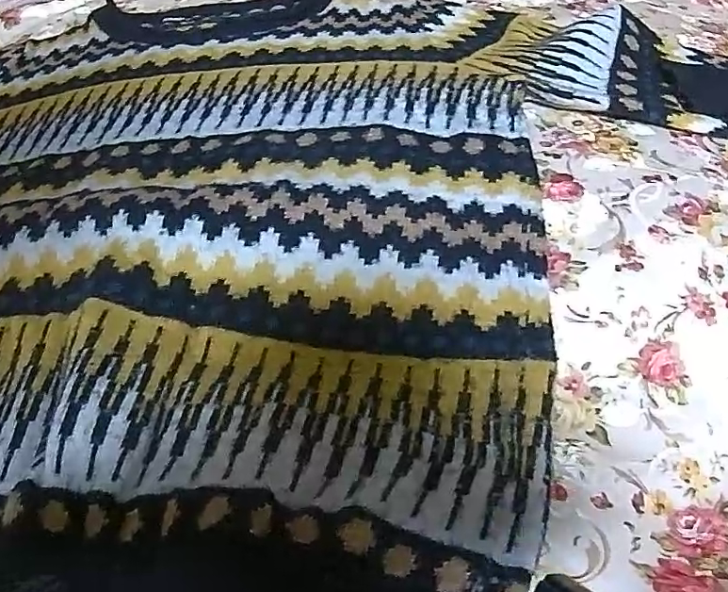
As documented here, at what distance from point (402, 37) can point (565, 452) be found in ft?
0.967

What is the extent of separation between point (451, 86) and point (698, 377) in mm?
200

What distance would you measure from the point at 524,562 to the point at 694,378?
119mm

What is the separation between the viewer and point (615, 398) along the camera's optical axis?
25.3 cm

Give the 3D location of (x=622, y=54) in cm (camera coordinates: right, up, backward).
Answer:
(16.0, 15.4, -39.9)

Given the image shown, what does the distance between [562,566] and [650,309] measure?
4.87 inches

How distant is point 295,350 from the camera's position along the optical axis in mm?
258

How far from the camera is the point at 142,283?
0.880 feet

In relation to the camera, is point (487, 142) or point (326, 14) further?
point (326, 14)

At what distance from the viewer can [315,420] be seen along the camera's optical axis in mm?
225

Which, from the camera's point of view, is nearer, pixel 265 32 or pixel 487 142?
pixel 487 142

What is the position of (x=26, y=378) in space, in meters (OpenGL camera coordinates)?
(-0.123, -0.027, -0.237)

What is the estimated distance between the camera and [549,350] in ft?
0.829

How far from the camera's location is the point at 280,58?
1.357 feet

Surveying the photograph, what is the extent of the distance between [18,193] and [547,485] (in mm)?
286

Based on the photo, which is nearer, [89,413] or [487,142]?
[89,413]

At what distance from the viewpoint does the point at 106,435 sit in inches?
8.51

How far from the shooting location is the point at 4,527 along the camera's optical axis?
0.632 feet

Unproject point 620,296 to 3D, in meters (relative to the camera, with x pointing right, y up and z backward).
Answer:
(0.106, 0.003, -0.278)

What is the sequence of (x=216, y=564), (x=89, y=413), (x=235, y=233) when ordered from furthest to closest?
(x=235, y=233) → (x=89, y=413) → (x=216, y=564)

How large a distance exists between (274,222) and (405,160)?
74mm

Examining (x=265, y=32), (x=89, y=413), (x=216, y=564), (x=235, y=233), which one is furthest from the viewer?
(x=265, y=32)

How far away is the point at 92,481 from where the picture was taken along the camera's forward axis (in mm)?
204
